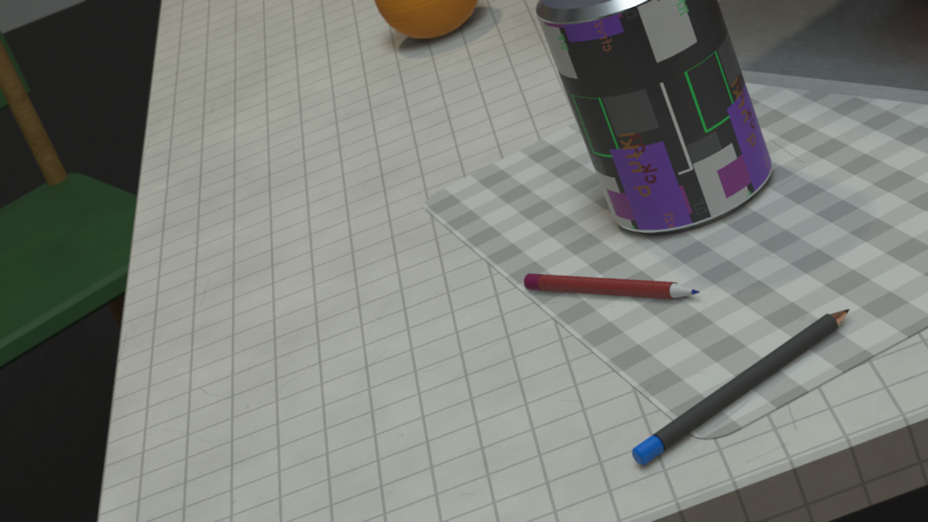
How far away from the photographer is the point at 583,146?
3.362ft

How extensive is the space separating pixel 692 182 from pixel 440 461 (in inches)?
6.80

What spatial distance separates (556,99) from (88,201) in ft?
5.289

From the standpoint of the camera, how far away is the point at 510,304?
0.905 meters

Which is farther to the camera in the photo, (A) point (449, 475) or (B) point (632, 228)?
(B) point (632, 228)

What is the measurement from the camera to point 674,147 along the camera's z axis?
34.67 inches

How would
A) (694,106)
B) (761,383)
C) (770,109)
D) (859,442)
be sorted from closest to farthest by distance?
(859,442) → (761,383) → (694,106) → (770,109)

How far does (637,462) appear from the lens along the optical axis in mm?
751

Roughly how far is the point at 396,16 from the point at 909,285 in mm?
507

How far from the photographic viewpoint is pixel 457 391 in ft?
2.795

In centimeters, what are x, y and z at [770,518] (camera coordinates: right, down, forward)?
(10.6, 8.9, 72.7)

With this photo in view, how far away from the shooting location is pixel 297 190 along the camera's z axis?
111.6cm

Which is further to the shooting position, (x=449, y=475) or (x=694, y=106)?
(x=694, y=106)

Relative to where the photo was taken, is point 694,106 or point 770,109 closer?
point 694,106

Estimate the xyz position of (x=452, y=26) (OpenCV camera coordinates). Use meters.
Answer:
(-0.007, -0.138, 1.238)

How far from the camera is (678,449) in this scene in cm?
75.3

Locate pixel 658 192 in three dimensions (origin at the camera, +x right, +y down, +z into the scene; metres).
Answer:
(0.083, -0.029, 0.892)

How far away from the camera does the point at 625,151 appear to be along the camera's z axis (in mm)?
887

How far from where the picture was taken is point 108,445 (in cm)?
92.7

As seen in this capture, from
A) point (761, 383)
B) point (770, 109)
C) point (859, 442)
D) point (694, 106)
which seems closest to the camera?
point (859, 442)

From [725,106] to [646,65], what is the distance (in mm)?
43

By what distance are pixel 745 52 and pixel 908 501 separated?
4.295 ft

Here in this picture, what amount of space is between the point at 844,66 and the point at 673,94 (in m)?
0.142
